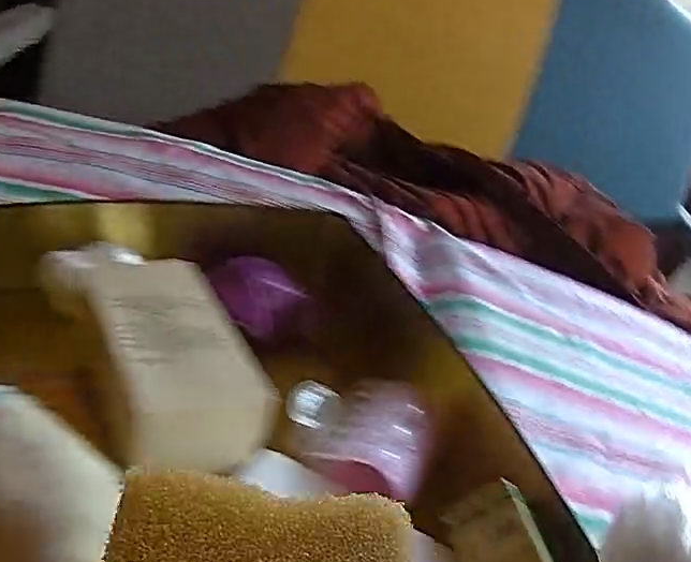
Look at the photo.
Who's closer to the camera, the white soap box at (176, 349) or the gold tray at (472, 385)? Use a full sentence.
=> The white soap box at (176, 349) and the gold tray at (472, 385) differ in depth, and the closer of them is the white soap box.
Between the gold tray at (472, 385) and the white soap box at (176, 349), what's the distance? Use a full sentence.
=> The Euclidean distance from the gold tray at (472, 385) to the white soap box at (176, 349) measures 5.3 in.
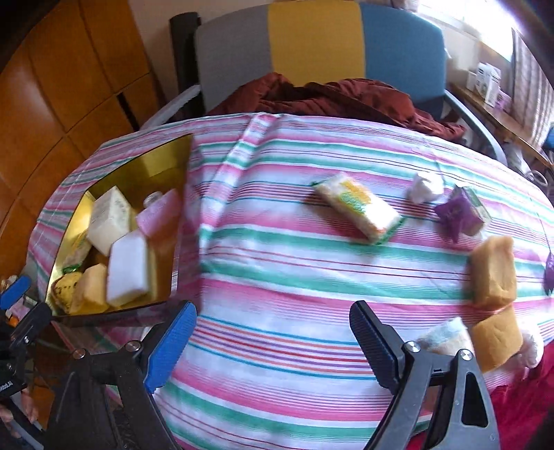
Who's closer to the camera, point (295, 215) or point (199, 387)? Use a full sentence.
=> Point (295, 215) and point (199, 387) differ in depth, and the closer of them is point (199, 387).
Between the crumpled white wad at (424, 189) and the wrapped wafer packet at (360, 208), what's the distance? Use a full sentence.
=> The Euclidean distance from the crumpled white wad at (424, 189) to the wrapped wafer packet at (360, 208) measures 3.7 in.
